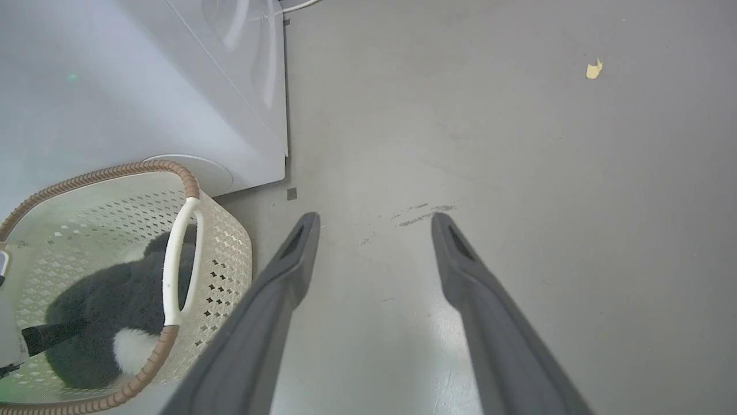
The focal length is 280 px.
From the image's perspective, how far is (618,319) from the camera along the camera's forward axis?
11.61 inches

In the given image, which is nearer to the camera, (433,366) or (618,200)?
(433,366)

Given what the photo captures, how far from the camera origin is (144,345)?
274 millimetres

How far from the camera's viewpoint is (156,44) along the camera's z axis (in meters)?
0.213

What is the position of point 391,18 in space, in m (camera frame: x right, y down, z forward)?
(0.050, -0.366, 0.555)

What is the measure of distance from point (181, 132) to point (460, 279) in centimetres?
32.5

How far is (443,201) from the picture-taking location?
388 mm

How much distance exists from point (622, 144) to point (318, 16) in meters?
0.605

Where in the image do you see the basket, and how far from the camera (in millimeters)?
[115, 170], 313 millimeters

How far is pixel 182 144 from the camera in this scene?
312 millimetres

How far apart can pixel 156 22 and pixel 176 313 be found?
0.230 meters

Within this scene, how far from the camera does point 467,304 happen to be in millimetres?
78

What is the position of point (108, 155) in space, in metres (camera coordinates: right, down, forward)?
(-0.288, -0.052, 0.306)

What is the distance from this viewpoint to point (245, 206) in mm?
446

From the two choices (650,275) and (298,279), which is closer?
(298,279)

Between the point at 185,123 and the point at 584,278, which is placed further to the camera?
the point at 584,278

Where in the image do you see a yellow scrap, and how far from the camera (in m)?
(592, 69), 0.426 m

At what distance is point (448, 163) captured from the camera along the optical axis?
410 millimetres

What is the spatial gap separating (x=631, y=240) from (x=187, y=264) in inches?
20.17
